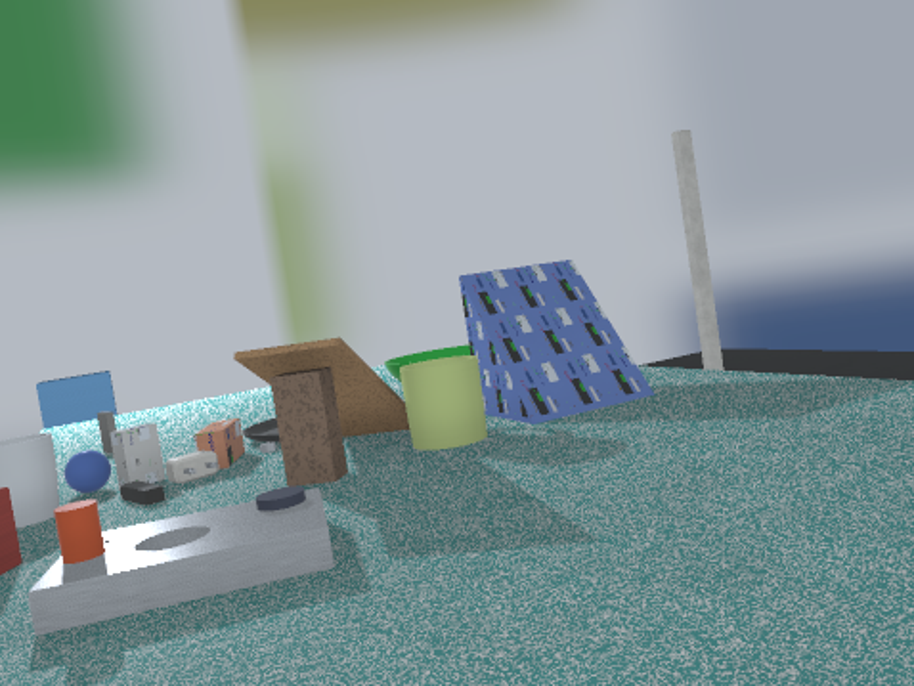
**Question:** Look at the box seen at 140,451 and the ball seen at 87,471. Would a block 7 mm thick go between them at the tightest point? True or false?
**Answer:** true

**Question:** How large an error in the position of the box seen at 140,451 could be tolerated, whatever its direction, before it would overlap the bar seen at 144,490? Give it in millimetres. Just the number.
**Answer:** 33

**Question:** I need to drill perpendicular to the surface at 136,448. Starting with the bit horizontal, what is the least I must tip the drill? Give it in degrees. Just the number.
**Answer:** 0

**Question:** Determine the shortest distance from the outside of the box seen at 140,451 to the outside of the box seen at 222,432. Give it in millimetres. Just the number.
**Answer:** 33

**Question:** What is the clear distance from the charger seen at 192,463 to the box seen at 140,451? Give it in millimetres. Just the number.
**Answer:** 24

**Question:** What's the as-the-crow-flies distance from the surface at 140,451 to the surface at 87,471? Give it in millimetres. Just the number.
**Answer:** 53

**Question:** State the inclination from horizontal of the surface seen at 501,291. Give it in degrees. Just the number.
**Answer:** 52

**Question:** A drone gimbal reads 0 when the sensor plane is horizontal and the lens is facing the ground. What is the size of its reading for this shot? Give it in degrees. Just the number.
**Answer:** 86

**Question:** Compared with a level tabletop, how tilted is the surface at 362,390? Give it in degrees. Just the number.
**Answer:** 28

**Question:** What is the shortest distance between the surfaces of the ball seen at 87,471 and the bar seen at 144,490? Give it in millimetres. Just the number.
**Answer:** 62

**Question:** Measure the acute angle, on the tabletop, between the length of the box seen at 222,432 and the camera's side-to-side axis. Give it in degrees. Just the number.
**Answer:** 86

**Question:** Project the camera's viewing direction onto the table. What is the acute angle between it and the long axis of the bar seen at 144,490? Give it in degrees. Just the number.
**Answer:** 42

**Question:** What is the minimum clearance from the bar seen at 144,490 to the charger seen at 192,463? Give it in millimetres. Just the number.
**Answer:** 32

